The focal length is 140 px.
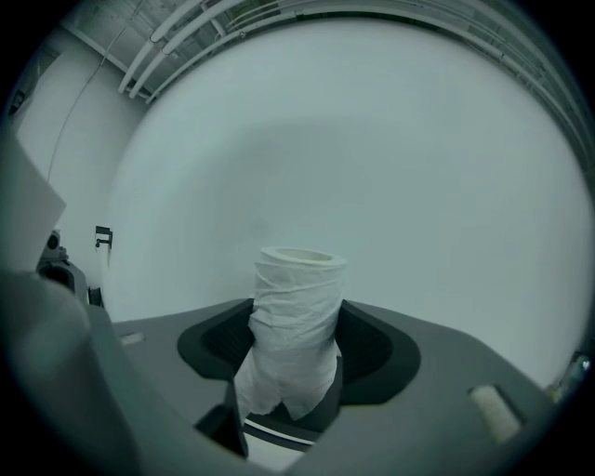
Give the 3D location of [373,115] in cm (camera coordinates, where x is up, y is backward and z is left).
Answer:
(18.0, -16.0, -11.4)

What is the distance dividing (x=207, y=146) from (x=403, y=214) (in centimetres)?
33.8

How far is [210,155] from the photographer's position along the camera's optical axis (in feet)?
0.70

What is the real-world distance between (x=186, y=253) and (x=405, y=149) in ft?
1.20

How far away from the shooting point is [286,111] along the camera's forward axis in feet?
0.63

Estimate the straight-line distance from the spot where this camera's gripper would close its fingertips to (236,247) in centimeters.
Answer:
11.2

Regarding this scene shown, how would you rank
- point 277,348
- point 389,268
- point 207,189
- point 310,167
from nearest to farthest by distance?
point 277,348, point 389,268, point 310,167, point 207,189

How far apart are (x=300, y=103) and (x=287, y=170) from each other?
0.14 metres

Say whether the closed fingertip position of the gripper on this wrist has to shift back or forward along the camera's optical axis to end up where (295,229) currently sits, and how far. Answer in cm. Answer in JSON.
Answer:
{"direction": "forward", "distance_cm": 6.2}

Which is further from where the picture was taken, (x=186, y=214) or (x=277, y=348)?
(x=186, y=214)

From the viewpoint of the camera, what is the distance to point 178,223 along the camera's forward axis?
21.2 cm

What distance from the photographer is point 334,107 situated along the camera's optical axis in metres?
0.17

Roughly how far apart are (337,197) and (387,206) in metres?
0.06

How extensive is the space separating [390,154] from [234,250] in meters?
0.24

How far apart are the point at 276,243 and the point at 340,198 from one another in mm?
95

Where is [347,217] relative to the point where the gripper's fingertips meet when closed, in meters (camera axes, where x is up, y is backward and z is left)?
(0.074, -0.051, -0.064)

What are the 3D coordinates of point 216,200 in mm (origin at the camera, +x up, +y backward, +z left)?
(53, -196, 126)

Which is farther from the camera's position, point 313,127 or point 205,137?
point 205,137

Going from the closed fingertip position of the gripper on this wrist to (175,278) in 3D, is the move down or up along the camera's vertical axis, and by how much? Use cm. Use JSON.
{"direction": "down", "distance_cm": 2.5}

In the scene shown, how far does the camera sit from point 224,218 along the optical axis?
0.19m

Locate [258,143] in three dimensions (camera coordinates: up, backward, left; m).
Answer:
(0.142, -0.193, 0.061)

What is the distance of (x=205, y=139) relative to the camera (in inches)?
8.57

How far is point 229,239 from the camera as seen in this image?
18.4 cm

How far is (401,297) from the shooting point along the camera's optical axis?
137 millimetres

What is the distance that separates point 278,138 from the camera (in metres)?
0.19

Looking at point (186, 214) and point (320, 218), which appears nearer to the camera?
point (320, 218)

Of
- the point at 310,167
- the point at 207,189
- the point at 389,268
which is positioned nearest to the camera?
the point at 389,268
